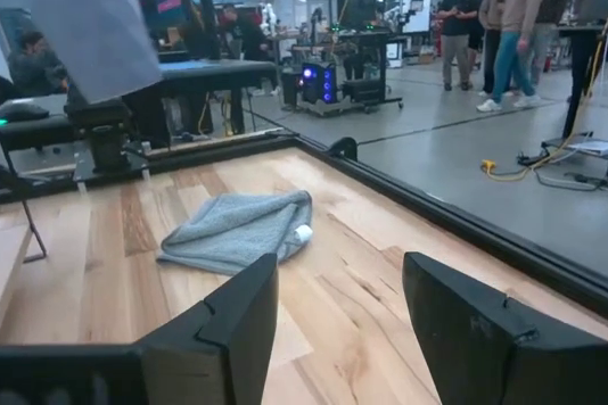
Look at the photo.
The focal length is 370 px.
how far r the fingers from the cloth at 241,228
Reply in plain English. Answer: The cloth at 241,228 sits 36.5 cm from the gripper's fingertips.
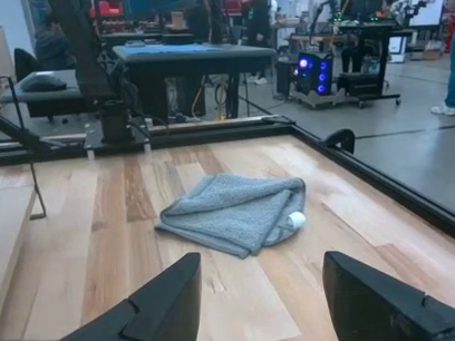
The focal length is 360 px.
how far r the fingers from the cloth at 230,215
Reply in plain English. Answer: The cloth at 230,215 sits 34.2 cm from the gripper's fingertips.
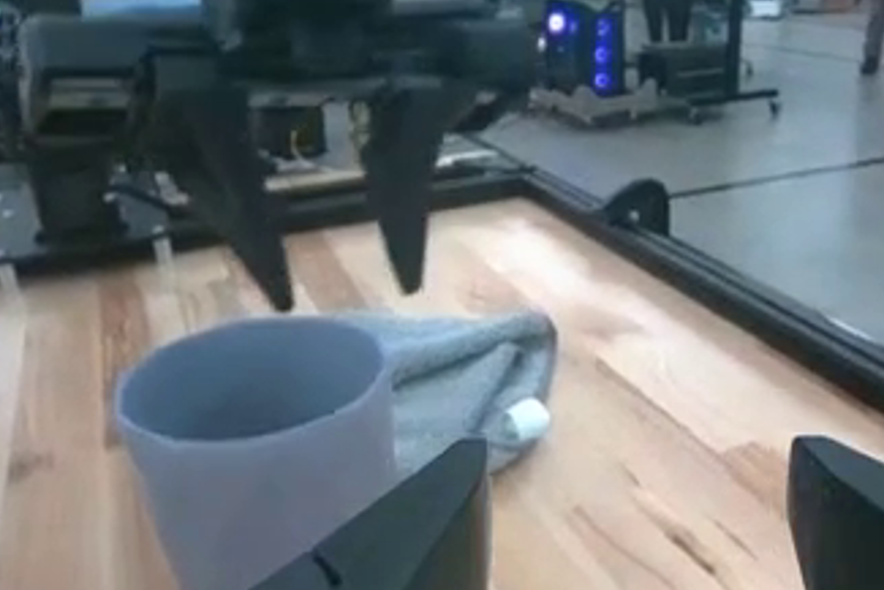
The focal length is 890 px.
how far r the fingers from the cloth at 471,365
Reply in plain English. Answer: The cloth at 471,365 sits 37.4 cm from the gripper's fingertips.
